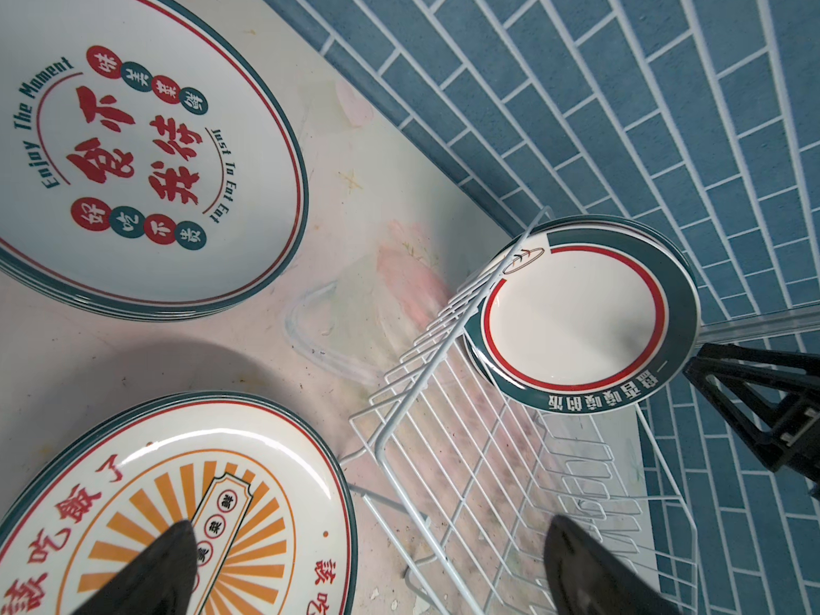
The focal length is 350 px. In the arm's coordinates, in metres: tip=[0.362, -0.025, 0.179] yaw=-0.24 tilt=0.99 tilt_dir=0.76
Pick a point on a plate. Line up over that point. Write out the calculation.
Plate: at (218, 460)
Going straight down, the gripper lands at: (204, 494)
Error right in the image ≈ 0.005 m
Error up in the image ≈ 0.017 m
Image right, in the arm's axes = (cos(yaw), sin(yaw)) = (cos(-0.24), sin(-0.24)) = (0.971, -0.238)
Image up, in the arm's axes = (-sin(yaw), cos(yaw)) = (0.238, 0.971)
Move = error right · image right + error up · image up = 0.005 · (0.971, -0.238) + 0.017 · (0.238, 0.971) = (0.009, 0.015) m
Target = tip + move = (0.362, -0.025) + (0.009, 0.015) = (0.371, -0.010) m
Length of the move = √(0.009² + 0.015²) = 0.017 m
Already lined up (within 0.02 m)? 0.017 < 0.02, so yes
